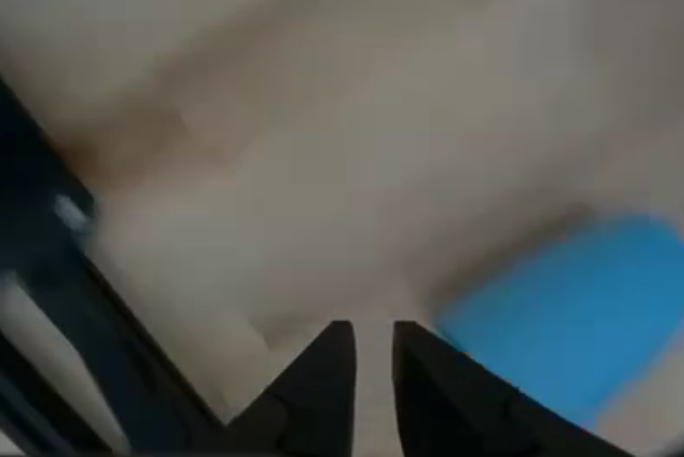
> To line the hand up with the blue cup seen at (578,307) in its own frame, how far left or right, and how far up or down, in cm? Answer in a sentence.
It's 10.0 centimetres to the right and 4.9 centimetres down in the gripper's frame.
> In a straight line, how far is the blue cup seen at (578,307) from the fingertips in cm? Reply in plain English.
Distance from the fingertips to the blue cup seen at (578,307): 16.5 centimetres.
